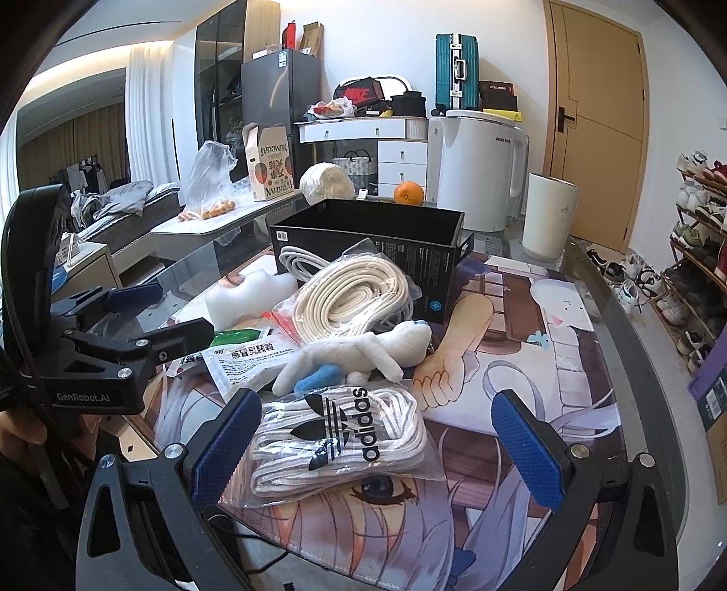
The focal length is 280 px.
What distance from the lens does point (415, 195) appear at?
537 millimetres

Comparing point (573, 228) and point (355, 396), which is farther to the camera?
point (573, 228)

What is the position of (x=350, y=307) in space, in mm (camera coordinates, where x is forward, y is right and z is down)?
(203, -19, -6)

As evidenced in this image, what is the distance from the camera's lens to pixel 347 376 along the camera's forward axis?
169 millimetres

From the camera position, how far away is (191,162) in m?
2.261

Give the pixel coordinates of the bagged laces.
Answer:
(341, 441)

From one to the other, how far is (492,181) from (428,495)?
48.6cm

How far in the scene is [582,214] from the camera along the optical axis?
1.746 m

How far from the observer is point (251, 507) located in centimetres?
11.5

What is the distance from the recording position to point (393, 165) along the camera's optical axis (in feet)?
5.690

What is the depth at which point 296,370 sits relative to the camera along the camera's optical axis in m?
0.164

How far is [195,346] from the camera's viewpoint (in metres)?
0.136

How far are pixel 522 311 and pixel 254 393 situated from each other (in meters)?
0.264

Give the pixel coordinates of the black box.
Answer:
(362,233)

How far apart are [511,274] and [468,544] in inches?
12.35

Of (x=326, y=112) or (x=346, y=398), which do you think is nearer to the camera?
(x=346, y=398)

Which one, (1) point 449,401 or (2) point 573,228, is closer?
(1) point 449,401

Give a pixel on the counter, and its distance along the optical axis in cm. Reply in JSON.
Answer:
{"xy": [590, 318], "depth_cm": 25.7}

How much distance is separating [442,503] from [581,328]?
0.236 metres

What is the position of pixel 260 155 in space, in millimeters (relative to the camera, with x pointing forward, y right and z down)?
(955, -486, -665)
